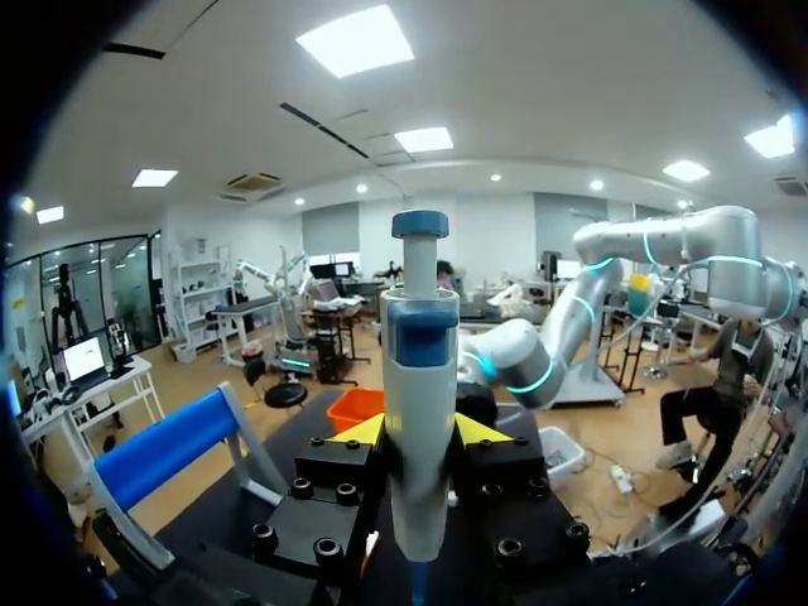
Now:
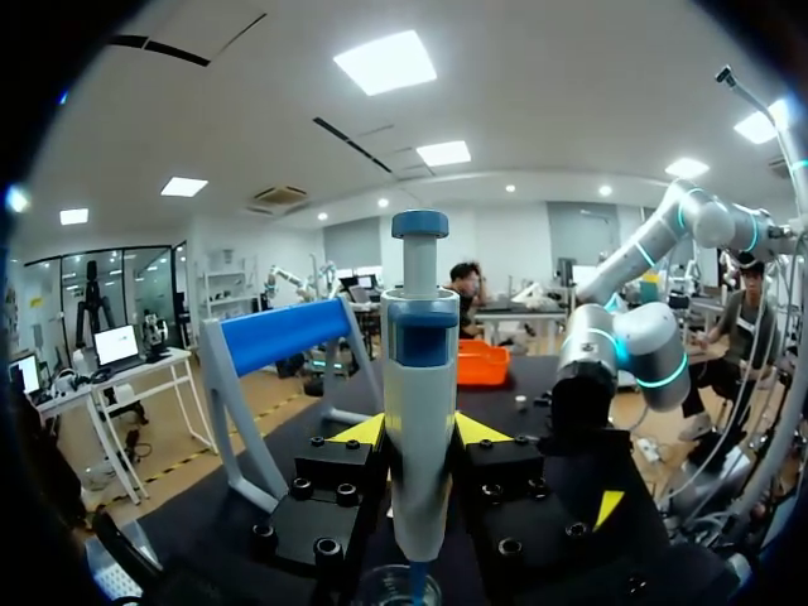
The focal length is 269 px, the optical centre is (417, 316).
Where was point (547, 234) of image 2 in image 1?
[532, 225]
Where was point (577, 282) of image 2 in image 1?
[561, 277]
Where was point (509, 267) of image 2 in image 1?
[490, 259]
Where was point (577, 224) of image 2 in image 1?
[565, 216]
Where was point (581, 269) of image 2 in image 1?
[566, 264]
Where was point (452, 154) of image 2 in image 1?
[433, 141]
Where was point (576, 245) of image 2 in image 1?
[562, 238]
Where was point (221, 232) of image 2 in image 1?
[195, 221]
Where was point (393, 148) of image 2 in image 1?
[369, 133]
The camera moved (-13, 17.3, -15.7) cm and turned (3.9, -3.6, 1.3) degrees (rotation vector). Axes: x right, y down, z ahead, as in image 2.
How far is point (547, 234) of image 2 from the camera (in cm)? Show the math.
Same point in image 1: (532, 225)
Lens distortion: too large to triangulate
Depth ≈ 492.4 cm
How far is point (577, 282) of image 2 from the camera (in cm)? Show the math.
Same point in image 1: (561, 277)
Lens distortion: too large to triangulate
Depth ≈ 465.1 cm
